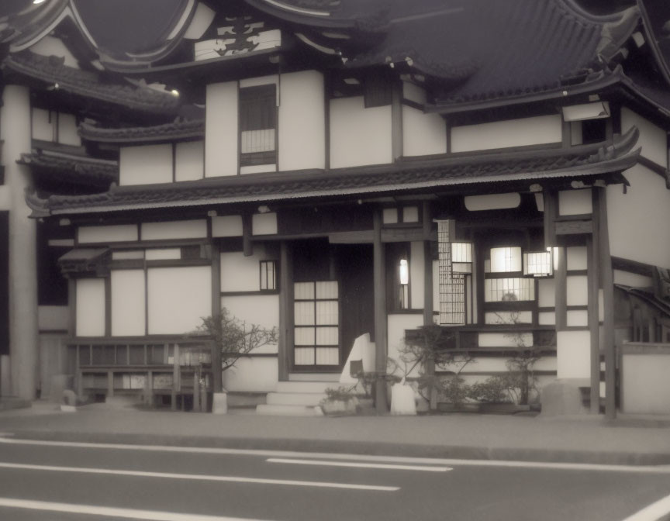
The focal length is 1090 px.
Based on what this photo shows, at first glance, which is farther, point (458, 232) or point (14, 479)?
point (458, 232)

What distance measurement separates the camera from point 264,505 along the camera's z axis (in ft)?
33.9

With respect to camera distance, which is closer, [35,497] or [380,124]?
[35,497]

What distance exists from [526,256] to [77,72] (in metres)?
14.1

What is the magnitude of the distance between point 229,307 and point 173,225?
6.93ft

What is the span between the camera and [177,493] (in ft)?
36.5

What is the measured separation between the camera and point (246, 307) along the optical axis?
22.2 metres

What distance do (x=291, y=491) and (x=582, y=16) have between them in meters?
13.1

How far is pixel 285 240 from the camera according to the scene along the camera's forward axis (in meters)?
21.8

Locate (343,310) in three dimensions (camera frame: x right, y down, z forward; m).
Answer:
(0.16, 1.01, 22.02)

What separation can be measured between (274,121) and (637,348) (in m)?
8.51

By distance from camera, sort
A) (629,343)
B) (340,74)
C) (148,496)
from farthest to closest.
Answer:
(340,74)
(629,343)
(148,496)

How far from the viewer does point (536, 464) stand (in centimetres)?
1355

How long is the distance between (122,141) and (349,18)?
6124 mm

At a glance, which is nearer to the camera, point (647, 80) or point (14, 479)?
point (14, 479)

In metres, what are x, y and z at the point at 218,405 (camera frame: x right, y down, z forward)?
(-2.24, 2.79, 20.97)

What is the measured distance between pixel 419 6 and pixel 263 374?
336 inches

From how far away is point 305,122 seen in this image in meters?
21.5

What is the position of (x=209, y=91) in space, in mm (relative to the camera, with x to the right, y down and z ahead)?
(-2595, -3511, 22672)

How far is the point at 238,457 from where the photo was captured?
14.7 meters

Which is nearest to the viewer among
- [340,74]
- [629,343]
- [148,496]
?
[148,496]

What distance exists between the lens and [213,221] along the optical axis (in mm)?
22359

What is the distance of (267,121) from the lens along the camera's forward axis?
865 inches
